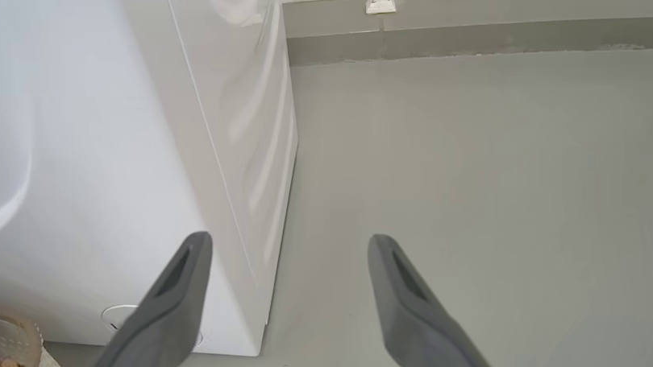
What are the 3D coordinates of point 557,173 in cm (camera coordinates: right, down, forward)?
(34.4, -1.6, 64.1)

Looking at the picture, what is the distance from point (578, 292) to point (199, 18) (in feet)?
1.630

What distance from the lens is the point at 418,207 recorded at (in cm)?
60.6

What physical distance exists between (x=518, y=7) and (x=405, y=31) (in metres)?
0.272

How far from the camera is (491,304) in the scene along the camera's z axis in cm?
48.4

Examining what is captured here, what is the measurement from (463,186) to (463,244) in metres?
0.114

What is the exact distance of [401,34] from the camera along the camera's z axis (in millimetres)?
914

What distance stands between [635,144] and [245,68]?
25.26 inches

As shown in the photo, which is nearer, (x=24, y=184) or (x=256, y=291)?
(x=24, y=184)

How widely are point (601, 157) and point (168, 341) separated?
2.439 ft

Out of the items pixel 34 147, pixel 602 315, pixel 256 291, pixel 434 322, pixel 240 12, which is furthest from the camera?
pixel 602 315

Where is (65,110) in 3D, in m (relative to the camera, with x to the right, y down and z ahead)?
(-0.146, -0.041, 0.208)

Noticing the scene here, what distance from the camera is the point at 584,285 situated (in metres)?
0.498

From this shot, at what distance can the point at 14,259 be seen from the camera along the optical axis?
1.044ft

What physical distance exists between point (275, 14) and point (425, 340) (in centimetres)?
50.5

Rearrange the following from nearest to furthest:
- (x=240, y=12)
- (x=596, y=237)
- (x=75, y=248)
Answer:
(x=75, y=248) → (x=240, y=12) → (x=596, y=237)

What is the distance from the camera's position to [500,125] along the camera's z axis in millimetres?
741

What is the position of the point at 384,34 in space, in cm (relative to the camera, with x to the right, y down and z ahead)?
(12.9, -33.5, 91.3)

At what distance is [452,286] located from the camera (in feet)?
1.654

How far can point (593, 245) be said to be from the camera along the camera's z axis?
539 millimetres

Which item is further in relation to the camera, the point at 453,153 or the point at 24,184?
the point at 453,153

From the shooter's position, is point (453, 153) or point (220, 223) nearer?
point (220, 223)

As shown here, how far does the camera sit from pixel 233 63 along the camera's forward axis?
331 mm
